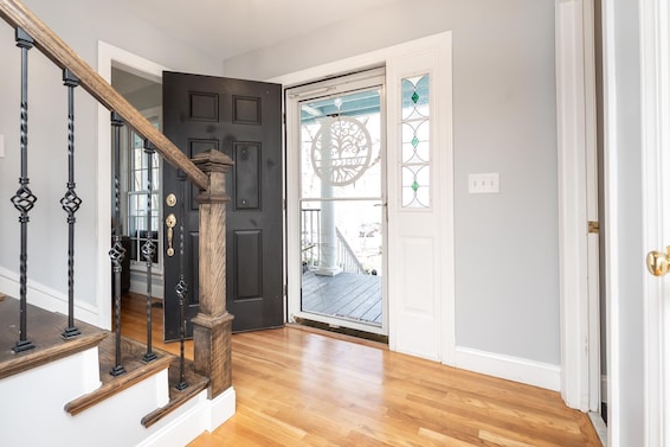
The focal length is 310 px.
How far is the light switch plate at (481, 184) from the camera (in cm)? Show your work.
Edges: (467, 183), (499, 183)
True span ~ 20.4 cm
Span in pixels = 499 - 467 = 32 px
Distance = focal length * true span / span in pixels = 310 * 20.4 / 32 = 197.6 cm
